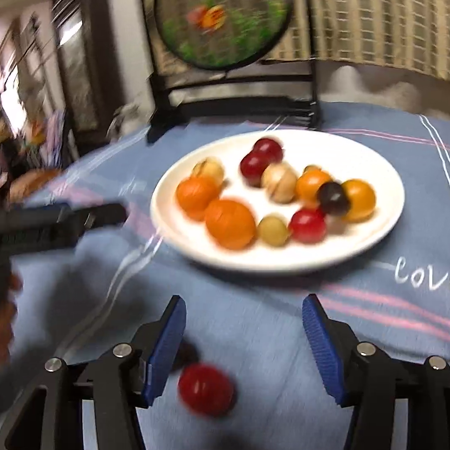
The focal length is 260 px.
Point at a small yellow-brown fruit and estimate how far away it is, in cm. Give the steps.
Location: (280, 178)
Edges: (275, 202), (282, 162)
Span in pixels = √((282 − 275)² + (202 − 162)²) = 41 px
Physical span ≈ 4.1 cm
Depth = focal length × physical span ÷ span in pixels = 260 × 4.1 ÷ 41 = 26.0 cm
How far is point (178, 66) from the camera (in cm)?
100.1
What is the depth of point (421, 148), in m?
0.31
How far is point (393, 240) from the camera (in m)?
0.20
